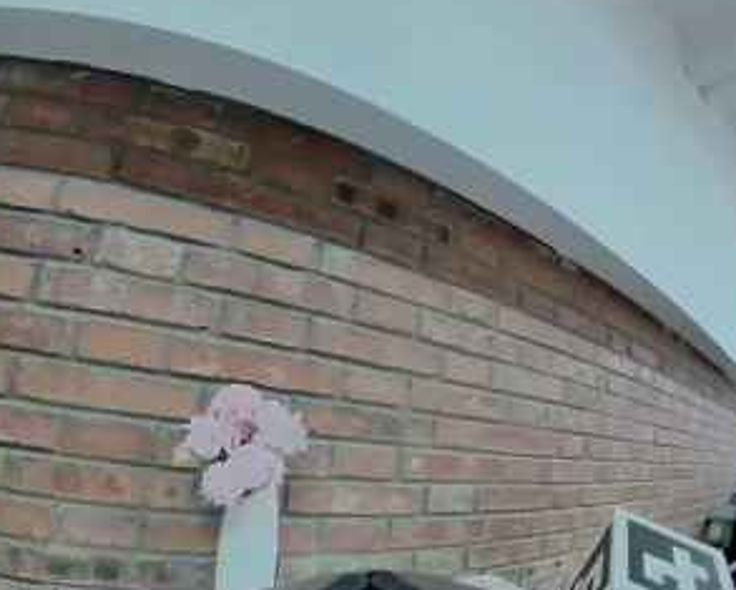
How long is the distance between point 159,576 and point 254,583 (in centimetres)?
13.9

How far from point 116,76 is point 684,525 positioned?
2.120 metres

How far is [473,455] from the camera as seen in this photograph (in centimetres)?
61.8

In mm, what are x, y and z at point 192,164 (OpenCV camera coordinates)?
(-237, -187, 503)

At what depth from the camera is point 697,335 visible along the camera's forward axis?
0.989 meters

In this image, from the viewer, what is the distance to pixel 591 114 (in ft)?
2.491

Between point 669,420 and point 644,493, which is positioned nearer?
point 644,493

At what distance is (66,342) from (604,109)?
3.626 ft

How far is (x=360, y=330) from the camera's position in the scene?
0.566 m

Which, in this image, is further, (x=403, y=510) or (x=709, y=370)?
(x=709, y=370)

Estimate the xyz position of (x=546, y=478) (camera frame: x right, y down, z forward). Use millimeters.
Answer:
(389, 376, 697)

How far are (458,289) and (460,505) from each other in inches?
15.27

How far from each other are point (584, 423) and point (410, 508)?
1.674 feet

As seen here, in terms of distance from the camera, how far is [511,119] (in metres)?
0.606

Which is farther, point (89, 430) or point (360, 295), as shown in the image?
point (360, 295)

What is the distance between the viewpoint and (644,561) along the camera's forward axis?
0.351ft

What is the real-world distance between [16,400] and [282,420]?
1.077ft

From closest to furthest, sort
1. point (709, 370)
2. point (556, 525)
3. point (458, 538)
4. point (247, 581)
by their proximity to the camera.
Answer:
1. point (247, 581)
2. point (458, 538)
3. point (556, 525)
4. point (709, 370)

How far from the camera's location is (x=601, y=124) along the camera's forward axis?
0.776 m

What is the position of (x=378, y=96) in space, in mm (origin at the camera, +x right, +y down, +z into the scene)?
(13, -257, 485)

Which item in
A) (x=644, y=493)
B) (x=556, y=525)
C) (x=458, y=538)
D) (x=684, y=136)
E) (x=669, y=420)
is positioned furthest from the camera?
(x=684, y=136)

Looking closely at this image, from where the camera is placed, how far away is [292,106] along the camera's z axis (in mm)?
510

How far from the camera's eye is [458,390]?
629 mm
